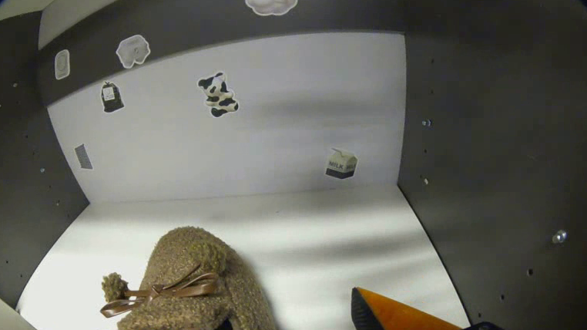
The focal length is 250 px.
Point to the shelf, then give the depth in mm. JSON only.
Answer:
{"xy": [318, 228], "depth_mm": 254}

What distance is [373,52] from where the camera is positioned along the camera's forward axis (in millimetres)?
227

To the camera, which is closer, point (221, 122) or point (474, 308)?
point (474, 308)

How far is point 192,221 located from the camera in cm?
27.8

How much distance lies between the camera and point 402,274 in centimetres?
17.9

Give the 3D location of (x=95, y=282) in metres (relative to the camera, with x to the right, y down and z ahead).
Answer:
(-0.221, 0.143, 0.174)

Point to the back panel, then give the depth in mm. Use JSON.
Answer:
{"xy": [256, 126], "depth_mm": 273}

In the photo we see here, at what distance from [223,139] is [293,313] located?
220 millimetres

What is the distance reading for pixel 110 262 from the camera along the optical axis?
207 mm

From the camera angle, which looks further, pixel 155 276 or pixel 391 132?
pixel 391 132

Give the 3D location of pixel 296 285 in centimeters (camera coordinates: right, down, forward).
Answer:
(0.3, 11.5, 18.4)

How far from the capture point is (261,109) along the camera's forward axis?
0.261 m

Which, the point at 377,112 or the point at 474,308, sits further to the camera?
the point at 377,112

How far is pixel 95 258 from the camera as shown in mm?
209

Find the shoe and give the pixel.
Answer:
(226, 298)

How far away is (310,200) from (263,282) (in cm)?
13.9

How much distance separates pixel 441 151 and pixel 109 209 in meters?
0.457

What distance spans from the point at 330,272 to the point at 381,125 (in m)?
0.190

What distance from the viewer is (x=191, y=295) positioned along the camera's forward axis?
0.102 meters

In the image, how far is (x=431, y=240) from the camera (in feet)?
0.677
